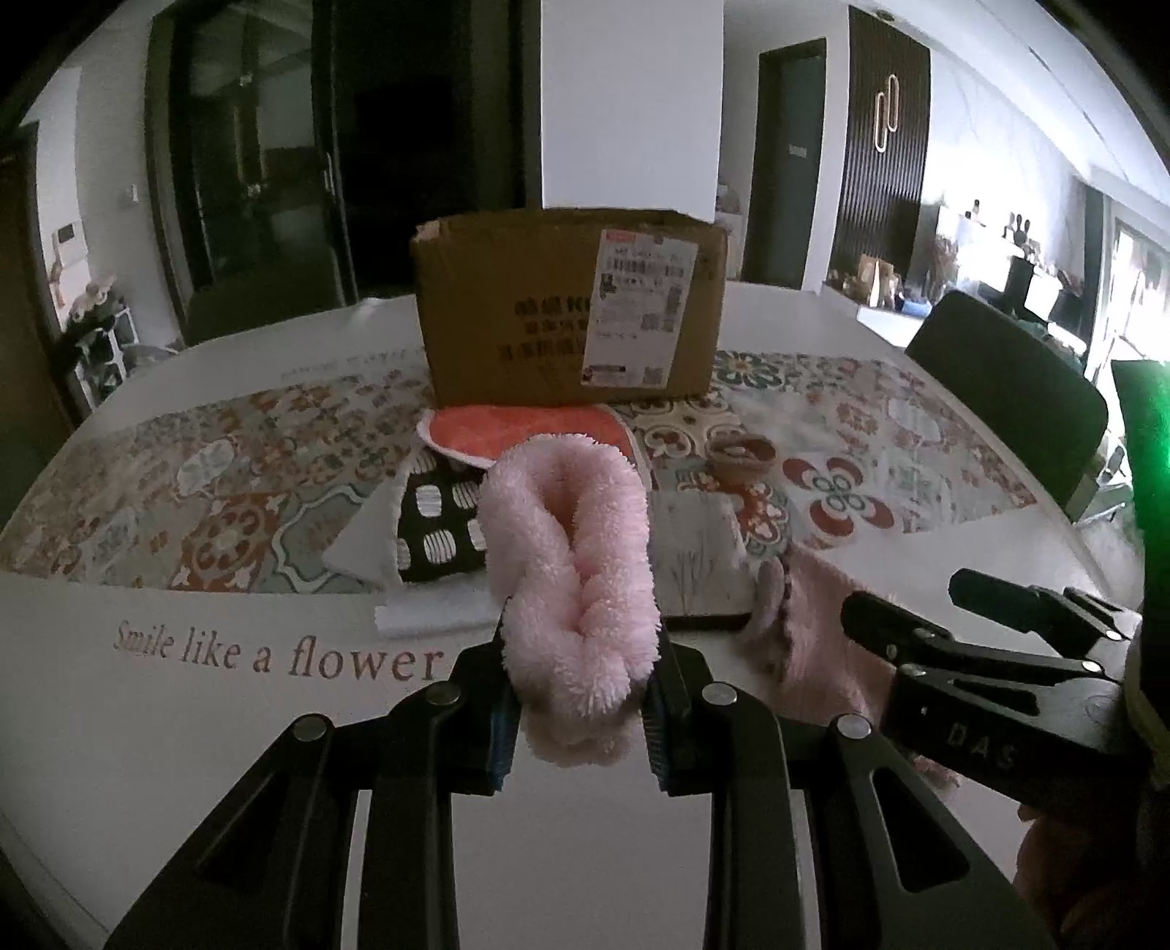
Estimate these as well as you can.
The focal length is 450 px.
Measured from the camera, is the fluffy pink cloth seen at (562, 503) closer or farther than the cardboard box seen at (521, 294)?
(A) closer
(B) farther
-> A
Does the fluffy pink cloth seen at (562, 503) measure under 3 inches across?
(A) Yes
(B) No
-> A
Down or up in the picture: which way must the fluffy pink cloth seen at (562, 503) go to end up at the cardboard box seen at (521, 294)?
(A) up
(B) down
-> A
